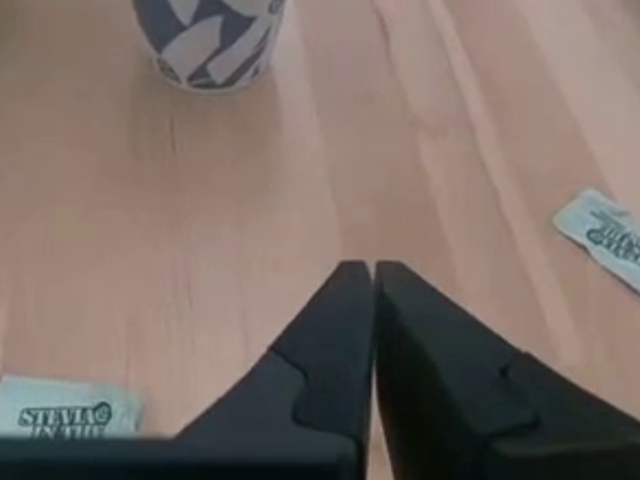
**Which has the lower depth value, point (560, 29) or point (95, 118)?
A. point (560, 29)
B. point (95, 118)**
B.

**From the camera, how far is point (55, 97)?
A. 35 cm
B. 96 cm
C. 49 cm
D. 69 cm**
A.

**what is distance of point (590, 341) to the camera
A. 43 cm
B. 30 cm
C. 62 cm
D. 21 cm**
B.

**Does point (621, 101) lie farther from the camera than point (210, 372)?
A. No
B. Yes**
B.

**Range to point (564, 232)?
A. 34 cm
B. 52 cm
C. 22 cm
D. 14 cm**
A.

